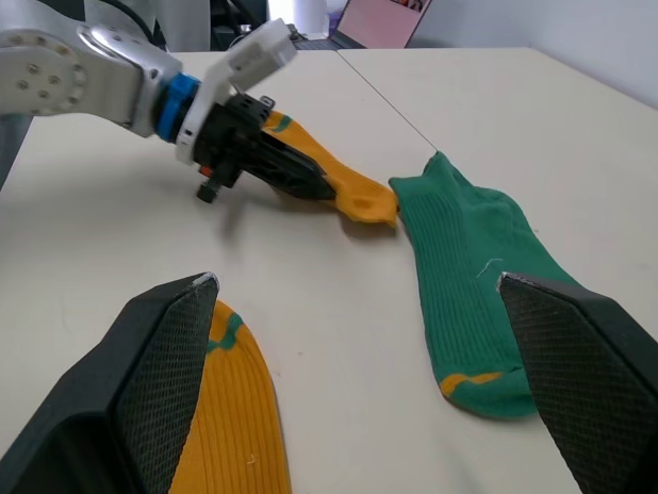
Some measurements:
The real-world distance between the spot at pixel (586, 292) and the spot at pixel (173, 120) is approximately twenty-eight centimetres.
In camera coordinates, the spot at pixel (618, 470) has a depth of six centimetres.
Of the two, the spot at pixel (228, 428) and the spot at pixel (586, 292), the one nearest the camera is the spot at pixel (586, 292).
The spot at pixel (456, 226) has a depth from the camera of twenty-nine centimetres.
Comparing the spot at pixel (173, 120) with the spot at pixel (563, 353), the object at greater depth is the spot at pixel (173, 120).
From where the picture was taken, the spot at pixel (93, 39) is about twenty-six centimetres away.
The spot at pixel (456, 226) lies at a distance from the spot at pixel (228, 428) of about twenty centimetres.
